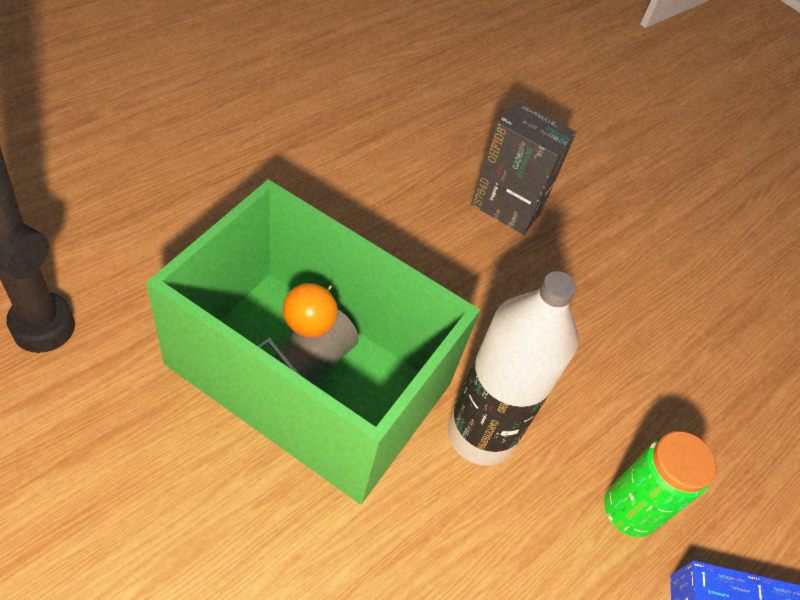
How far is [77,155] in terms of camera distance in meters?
1.107

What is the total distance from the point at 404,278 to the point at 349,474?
226 mm

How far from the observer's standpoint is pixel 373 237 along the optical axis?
1.097 metres

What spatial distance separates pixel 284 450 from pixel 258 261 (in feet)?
0.817

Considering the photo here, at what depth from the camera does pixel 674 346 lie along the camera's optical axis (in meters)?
1.060

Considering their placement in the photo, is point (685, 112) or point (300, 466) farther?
point (685, 112)

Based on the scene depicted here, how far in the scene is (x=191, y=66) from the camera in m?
1.256

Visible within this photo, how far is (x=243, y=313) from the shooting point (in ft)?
3.235

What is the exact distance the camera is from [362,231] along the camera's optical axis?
1101 millimetres

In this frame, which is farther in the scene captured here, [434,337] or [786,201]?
[786,201]

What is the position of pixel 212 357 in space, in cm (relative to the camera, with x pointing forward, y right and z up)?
(82.5, -20.5, -6.3)

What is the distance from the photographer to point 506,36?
1433mm

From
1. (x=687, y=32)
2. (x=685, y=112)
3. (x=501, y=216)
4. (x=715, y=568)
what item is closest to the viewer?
(x=715, y=568)

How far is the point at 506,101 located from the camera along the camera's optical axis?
1321 mm

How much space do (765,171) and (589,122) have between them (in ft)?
1.038

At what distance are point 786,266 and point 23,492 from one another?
1.111 metres

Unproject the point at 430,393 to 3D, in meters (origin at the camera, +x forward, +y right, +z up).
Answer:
(0.855, 0.035, -0.106)
